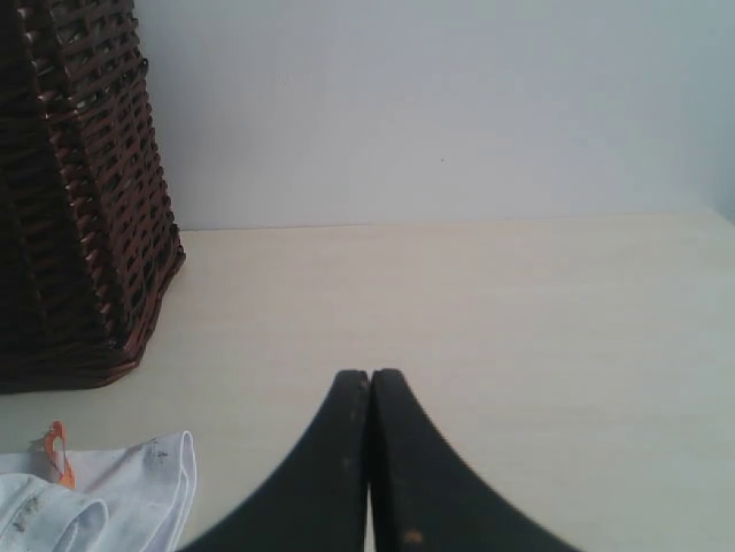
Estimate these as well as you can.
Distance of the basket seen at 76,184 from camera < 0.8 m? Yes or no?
Yes.
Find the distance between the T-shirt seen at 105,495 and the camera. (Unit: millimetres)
328 mm.
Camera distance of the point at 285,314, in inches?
20.2 in.
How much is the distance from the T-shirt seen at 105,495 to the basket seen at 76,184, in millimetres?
197 mm.
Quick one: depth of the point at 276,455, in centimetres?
37.1 cm.
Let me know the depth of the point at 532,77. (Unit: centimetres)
56.3 cm.
